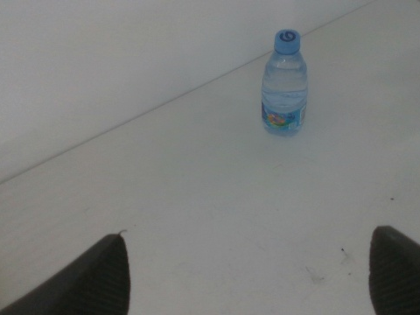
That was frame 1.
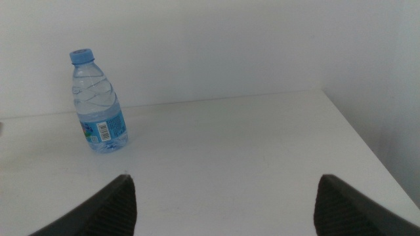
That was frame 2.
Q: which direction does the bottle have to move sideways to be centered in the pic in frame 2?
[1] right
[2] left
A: 1
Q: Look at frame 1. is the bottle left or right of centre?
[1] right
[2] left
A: 1
